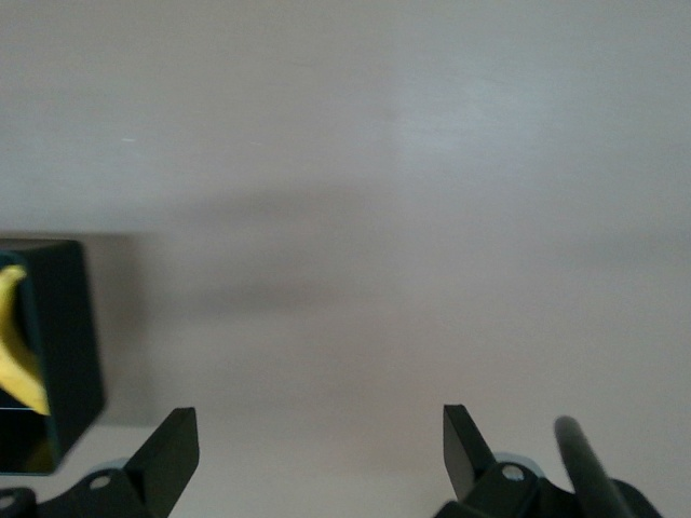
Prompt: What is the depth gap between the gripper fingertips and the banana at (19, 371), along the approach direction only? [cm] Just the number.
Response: 25.6

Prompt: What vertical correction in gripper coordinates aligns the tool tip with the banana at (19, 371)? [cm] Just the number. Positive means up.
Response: -8.4

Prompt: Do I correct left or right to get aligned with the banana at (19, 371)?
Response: left

